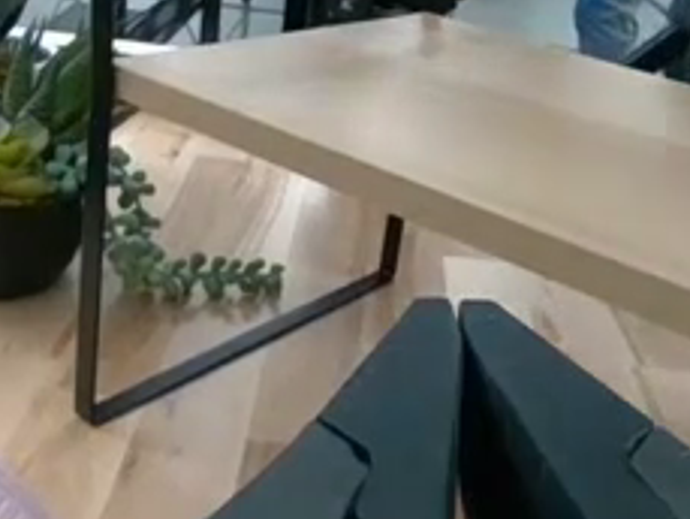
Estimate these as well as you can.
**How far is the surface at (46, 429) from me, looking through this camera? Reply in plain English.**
Roughly 40.2 cm from the viewpoint.

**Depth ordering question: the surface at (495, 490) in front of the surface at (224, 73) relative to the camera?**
Yes.

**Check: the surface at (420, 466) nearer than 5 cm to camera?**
No.

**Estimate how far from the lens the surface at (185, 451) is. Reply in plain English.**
The camera is 40.0 cm from the surface at (185, 451).

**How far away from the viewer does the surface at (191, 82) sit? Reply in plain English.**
I'd say 32.9 cm.

